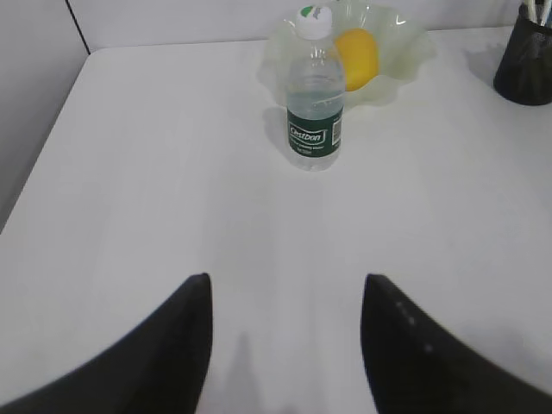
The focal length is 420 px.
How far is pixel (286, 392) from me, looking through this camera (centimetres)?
32.6 centimetres
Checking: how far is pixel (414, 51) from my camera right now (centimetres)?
54.9 centimetres
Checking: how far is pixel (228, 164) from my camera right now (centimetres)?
49.0 centimetres
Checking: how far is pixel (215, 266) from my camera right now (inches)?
15.8 inches
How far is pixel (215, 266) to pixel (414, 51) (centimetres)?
37.5 centimetres
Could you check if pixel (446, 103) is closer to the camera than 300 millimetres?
no
